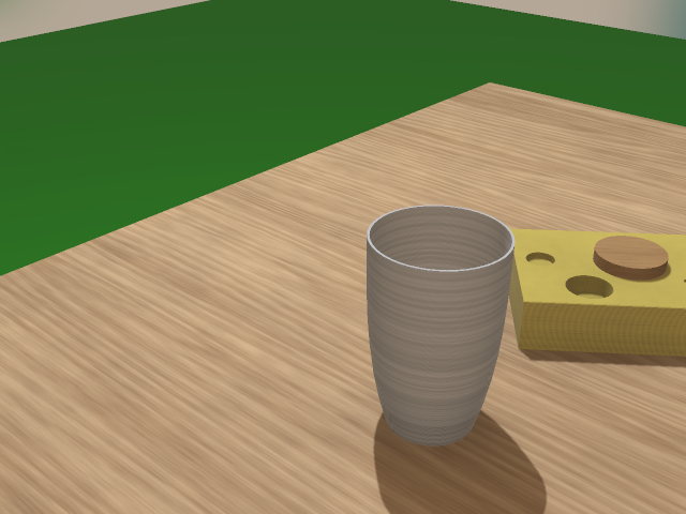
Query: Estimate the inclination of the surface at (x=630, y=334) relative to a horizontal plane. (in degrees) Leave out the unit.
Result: 90
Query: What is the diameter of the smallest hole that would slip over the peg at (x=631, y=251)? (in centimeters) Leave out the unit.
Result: 4.8
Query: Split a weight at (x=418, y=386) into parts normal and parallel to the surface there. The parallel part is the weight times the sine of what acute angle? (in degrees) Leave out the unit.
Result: 83
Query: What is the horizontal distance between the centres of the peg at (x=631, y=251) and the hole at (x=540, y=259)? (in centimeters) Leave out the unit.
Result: 6.0
